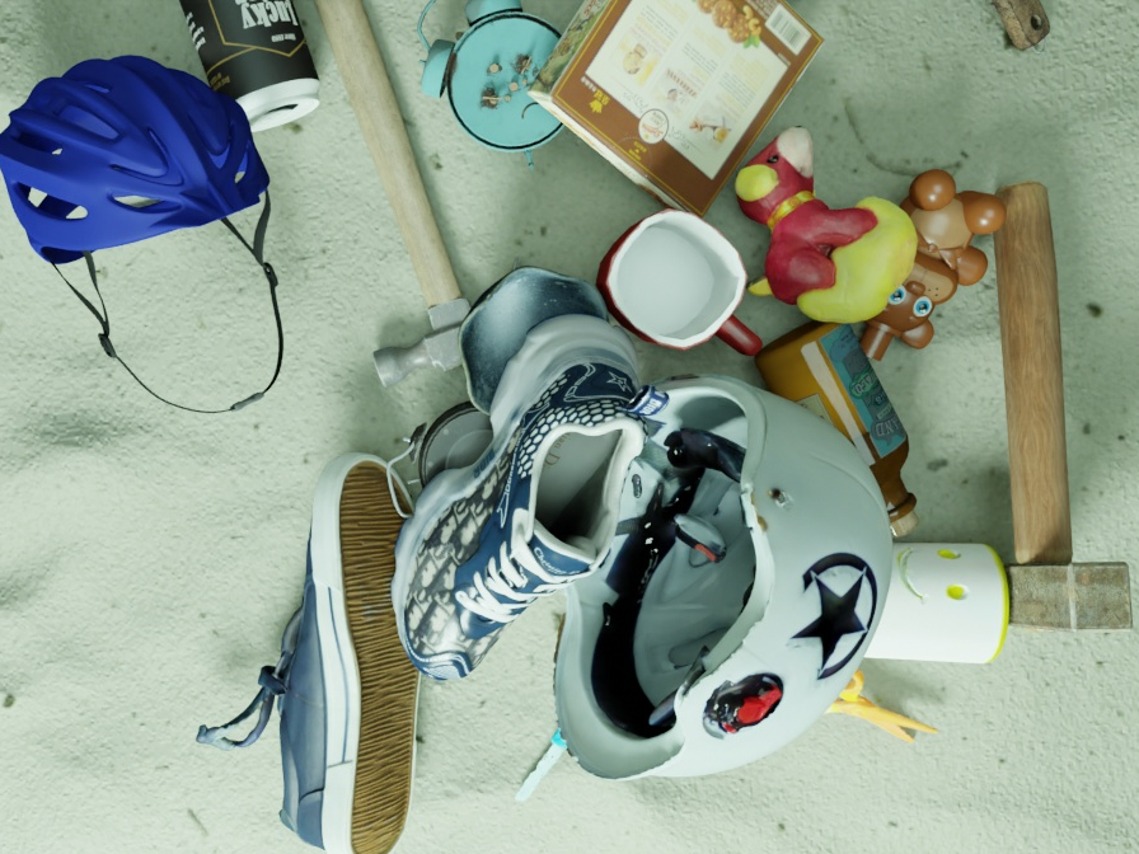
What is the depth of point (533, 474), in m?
0.689
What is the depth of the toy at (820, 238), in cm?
77.3
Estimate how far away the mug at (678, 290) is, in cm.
78.0
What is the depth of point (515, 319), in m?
0.761
